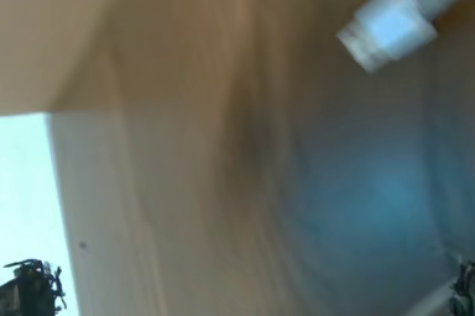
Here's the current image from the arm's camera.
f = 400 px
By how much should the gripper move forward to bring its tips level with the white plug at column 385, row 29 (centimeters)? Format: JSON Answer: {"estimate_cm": 5.7}
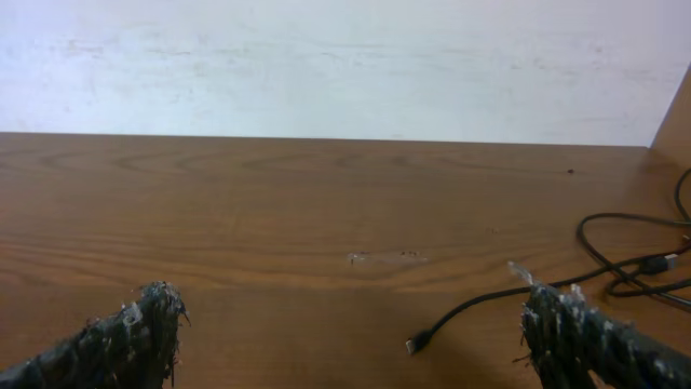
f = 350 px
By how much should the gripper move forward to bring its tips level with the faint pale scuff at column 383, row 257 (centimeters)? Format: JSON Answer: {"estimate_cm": 23.0}
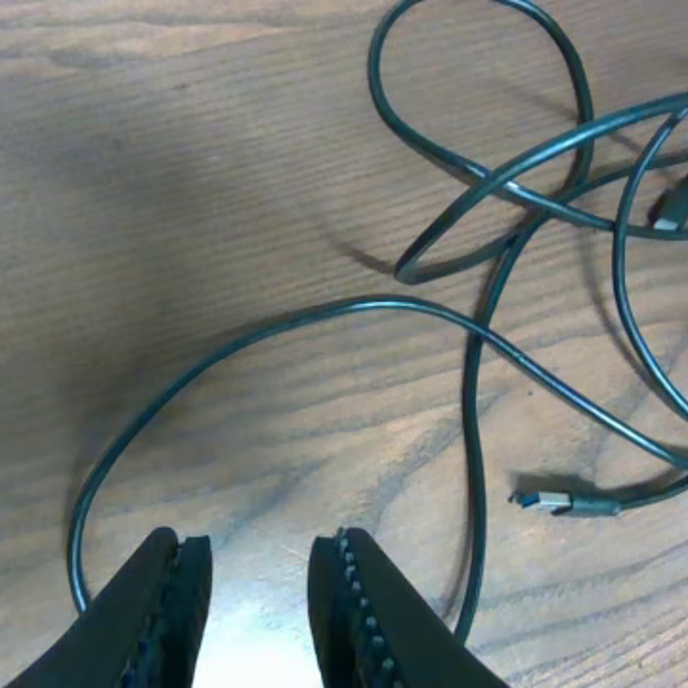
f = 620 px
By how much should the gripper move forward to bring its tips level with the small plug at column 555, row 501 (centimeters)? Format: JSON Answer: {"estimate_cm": 11.2}
